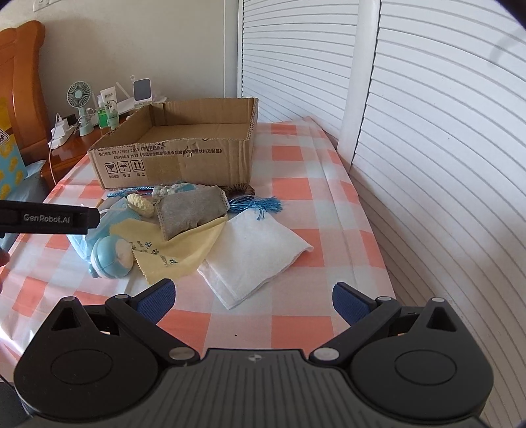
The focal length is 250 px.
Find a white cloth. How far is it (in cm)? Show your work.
Position in the image: (252, 250)
Edges: (206, 281), (283, 226)
Apparent size = sqrt((283 - 206)**2 + (281 - 226)**2) = 95 px
Real size ~ 10.2 cm
Distance from the camera = focal length * real size / apparent size = 250 * 10.2 / 95 = 26.8 cm
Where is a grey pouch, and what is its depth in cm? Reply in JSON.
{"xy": [181, 211], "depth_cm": 27.9}
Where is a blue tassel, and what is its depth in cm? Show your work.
Position in the image: (240, 204)
Edges: (230, 206), (282, 209)
Apparent size = sqrt((282 - 230)**2 + (209 - 206)**2) = 52 px
Real size ~ 6.6 cm
Distance from the camera = focal length * real size / apparent size = 250 * 6.6 / 52 = 31.7 cm
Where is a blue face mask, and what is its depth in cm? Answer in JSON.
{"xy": [119, 211], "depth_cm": 26.1}
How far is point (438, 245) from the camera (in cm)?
29.4
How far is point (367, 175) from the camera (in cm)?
41.3
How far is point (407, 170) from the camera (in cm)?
32.2
